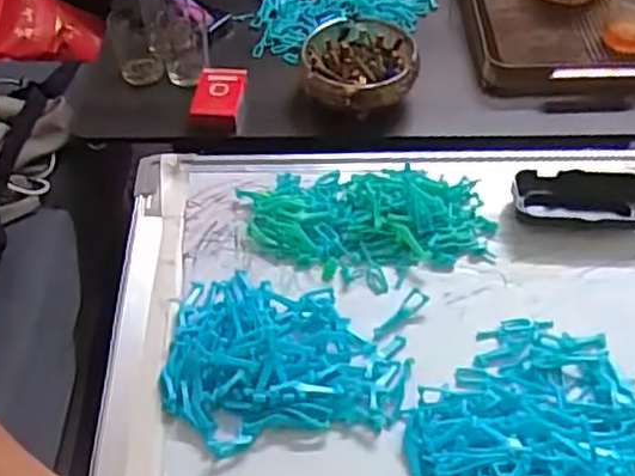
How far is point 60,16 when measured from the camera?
1.47m

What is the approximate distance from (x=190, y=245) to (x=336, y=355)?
0.16m

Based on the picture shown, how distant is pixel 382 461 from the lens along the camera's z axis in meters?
0.49

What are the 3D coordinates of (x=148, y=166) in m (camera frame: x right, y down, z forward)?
(-0.155, -0.065, 0.649)

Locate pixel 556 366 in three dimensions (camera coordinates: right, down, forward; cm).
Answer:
(16.6, 8.9, 53.2)

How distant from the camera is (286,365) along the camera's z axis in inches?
20.06

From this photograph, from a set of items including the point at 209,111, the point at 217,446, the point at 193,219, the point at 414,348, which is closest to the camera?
the point at 217,446

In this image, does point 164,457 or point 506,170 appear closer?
point 164,457

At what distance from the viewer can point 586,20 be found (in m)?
0.92

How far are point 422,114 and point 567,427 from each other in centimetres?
46.9

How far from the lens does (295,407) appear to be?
19.58 inches

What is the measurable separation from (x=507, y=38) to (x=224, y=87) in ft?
1.19

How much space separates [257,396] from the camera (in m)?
0.50

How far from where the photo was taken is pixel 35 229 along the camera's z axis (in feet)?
2.88

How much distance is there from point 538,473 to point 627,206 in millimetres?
249

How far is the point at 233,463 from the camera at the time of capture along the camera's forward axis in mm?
488

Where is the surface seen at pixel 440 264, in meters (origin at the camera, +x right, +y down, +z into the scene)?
(0.097, 0.021, 0.588)

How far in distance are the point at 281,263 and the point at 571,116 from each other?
453 millimetres

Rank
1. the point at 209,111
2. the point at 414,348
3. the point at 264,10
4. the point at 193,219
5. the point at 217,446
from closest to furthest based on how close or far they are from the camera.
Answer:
the point at 217,446, the point at 414,348, the point at 193,219, the point at 209,111, the point at 264,10

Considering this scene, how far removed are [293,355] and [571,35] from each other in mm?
610

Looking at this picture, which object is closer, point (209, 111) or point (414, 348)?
point (414, 348)

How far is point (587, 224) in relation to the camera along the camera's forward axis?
610mm

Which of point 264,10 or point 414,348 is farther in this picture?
point 264,10
